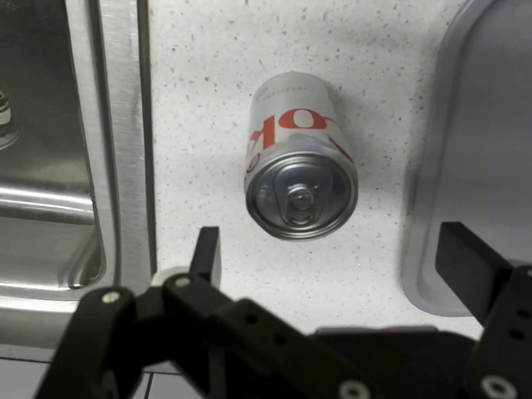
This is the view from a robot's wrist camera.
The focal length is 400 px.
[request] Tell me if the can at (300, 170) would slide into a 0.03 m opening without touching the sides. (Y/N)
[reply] N
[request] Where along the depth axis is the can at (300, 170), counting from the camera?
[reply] ~7.4 in
